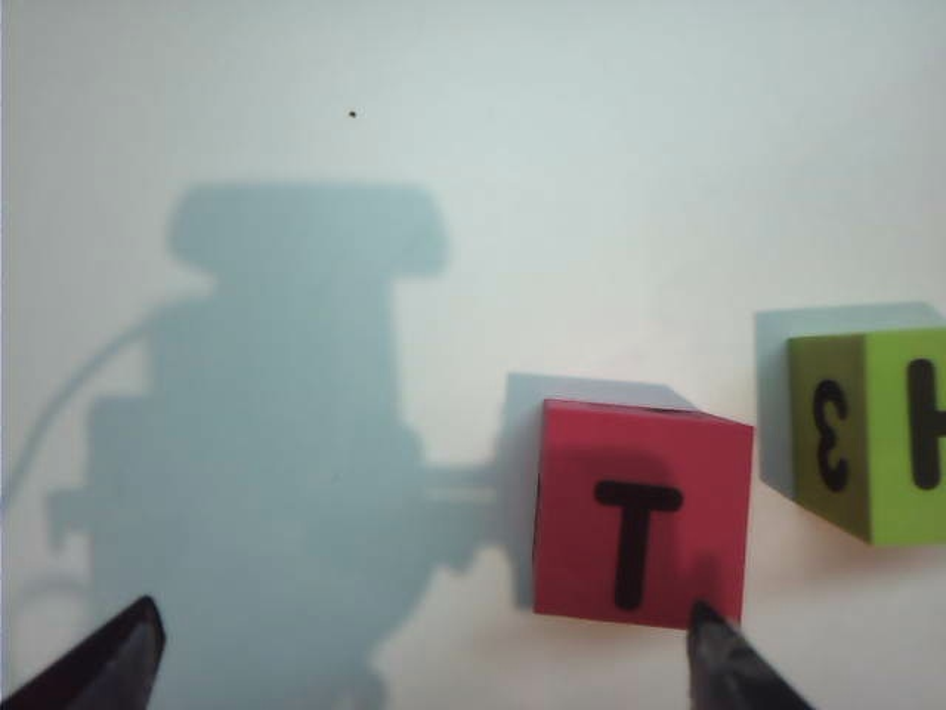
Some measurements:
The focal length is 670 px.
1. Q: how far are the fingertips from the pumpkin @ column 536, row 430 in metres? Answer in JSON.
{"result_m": null}
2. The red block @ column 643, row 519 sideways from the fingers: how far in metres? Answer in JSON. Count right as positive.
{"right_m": 0.046}
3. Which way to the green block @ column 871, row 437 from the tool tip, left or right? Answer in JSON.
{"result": "right"}
